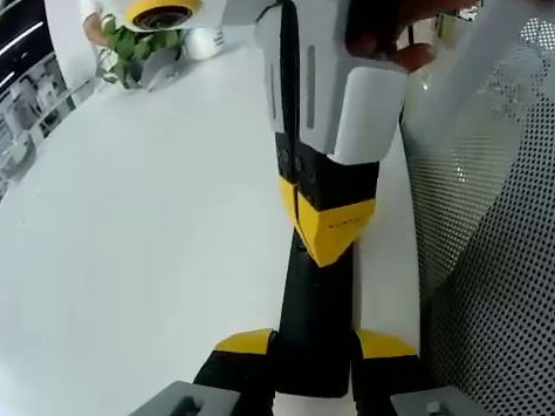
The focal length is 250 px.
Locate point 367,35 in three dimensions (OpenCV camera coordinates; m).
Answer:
(0.020, -0.043, 0.047)

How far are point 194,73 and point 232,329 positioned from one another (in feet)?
1.742

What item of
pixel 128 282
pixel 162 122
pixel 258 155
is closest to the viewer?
pixel 128 282

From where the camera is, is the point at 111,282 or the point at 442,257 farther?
the point at 111,282

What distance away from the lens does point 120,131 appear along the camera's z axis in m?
0.360

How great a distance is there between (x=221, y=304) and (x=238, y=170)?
0.401 feet

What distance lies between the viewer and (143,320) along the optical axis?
0.147m

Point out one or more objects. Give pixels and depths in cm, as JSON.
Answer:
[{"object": "remote", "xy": [315, 328], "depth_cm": 10.5}, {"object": "small green plant", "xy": [137, 49], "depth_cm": 43.7}]

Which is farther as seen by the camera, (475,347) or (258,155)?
(258,155)

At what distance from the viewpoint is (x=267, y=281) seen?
0.498ft

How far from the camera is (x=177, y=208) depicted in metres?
0.209

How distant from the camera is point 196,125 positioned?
0.983 ft

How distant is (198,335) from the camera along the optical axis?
0.136 m

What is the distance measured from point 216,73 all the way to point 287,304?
47.2 centimetres

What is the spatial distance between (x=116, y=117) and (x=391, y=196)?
530mm

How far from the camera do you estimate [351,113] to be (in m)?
0.056

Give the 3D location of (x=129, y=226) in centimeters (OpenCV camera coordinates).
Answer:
(-14.4, 1.8, 20.7)

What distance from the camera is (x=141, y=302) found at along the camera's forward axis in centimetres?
15.6
